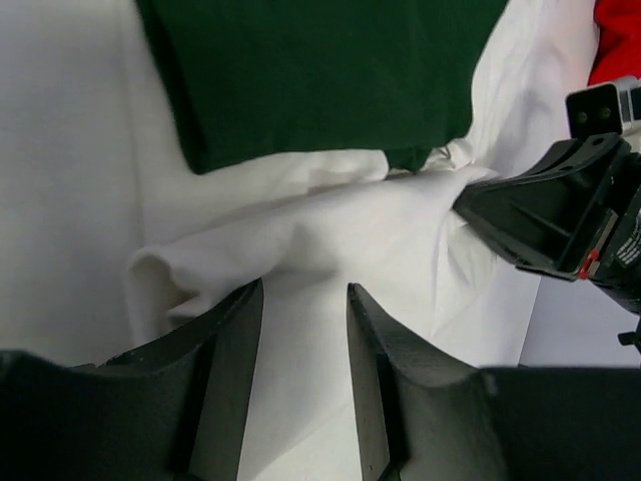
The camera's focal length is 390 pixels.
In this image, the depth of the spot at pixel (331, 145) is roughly 6.0 in.
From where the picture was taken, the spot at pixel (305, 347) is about 6.4 in away.
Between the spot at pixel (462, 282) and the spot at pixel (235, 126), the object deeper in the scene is the spot at pixel (462, 282).
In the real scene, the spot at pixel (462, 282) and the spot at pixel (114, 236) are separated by 8.5 in, point to point.
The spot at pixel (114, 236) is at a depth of 4.6 in.
